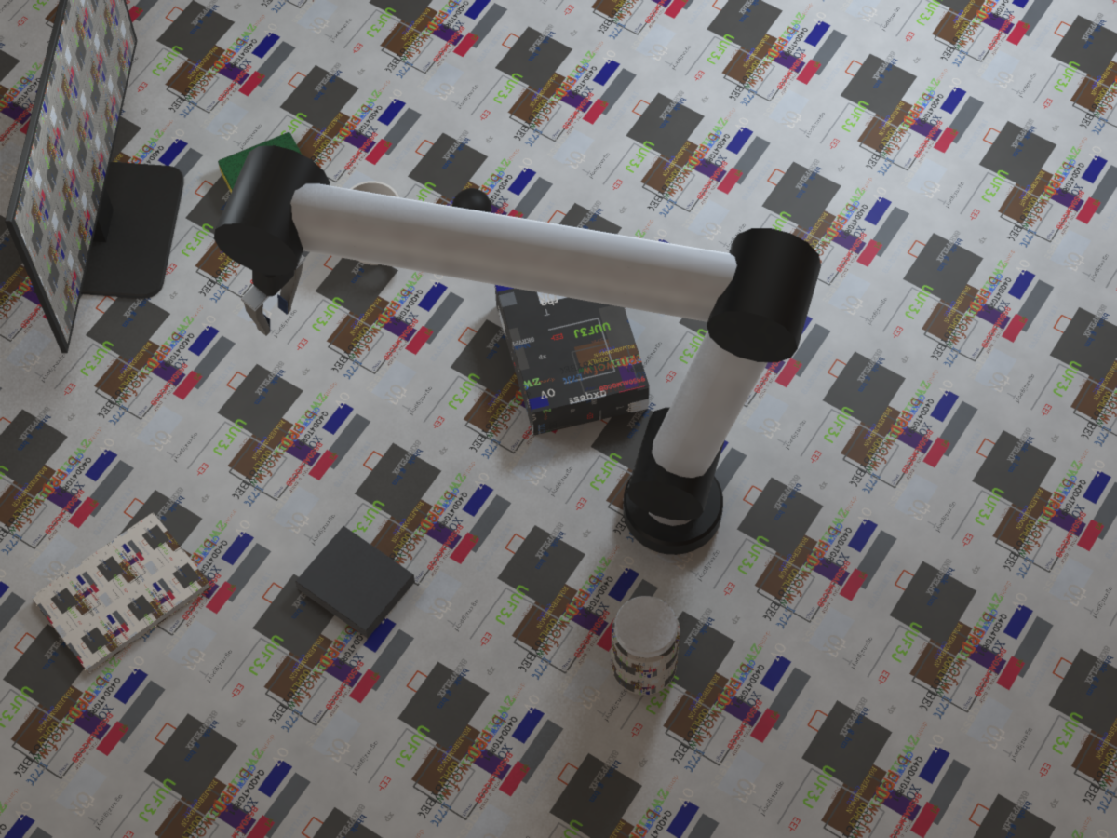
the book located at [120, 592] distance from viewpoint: 2.8m
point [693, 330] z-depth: 3.0m
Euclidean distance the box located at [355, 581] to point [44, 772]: 0.5m
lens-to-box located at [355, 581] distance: 2.8m
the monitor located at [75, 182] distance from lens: 2.9m
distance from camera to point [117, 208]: 3.1m
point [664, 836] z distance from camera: 2.7m
